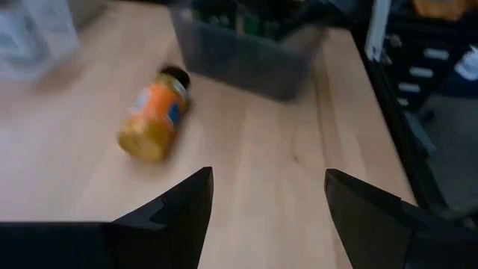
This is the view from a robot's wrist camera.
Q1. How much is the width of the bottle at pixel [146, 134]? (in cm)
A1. 4.8 cm

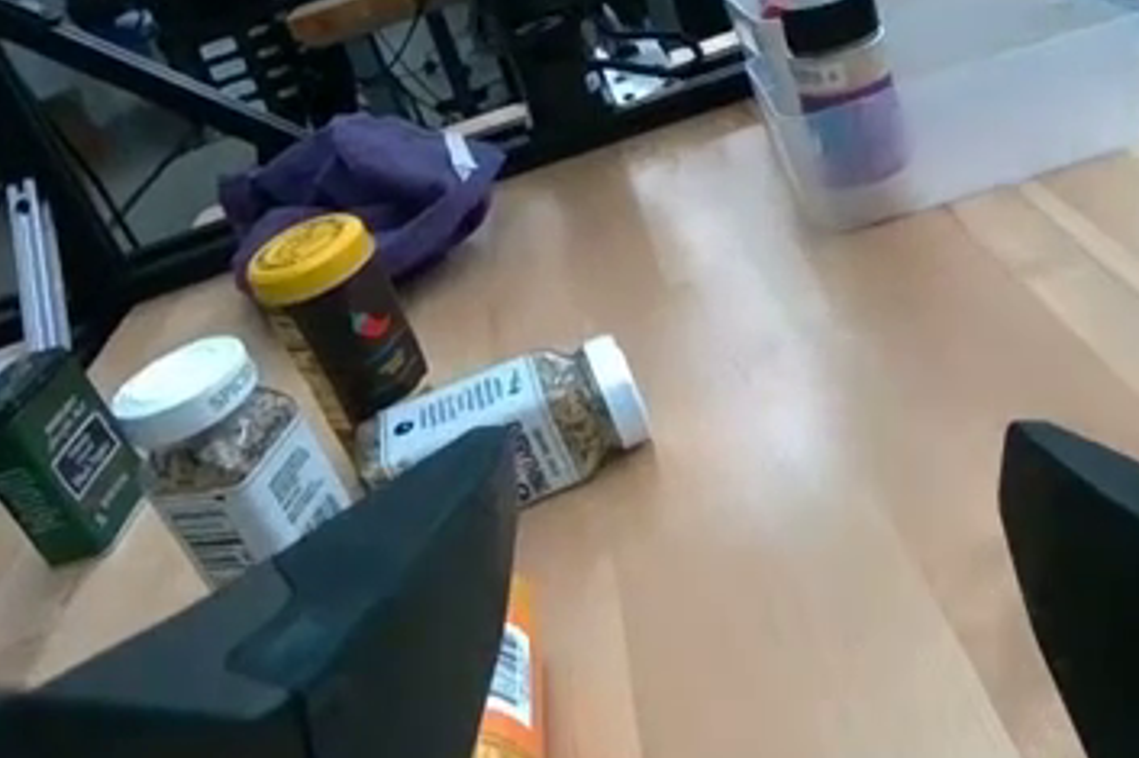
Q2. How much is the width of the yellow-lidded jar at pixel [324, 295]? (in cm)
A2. 4.7 cm

